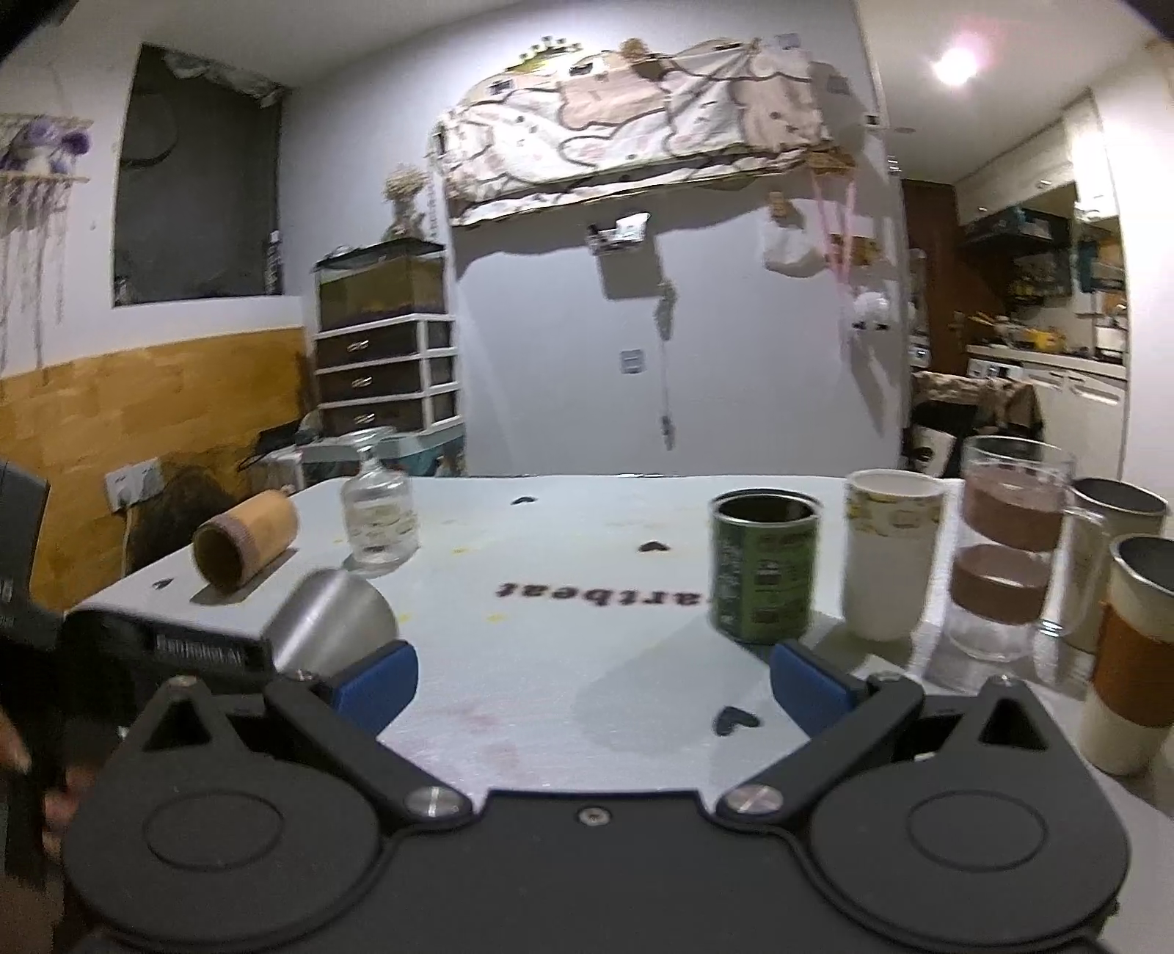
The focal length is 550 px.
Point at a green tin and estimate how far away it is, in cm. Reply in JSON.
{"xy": [764, 569], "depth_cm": 31.1}
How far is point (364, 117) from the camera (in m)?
1.200
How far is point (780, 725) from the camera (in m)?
0.253
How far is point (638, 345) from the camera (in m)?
1.249
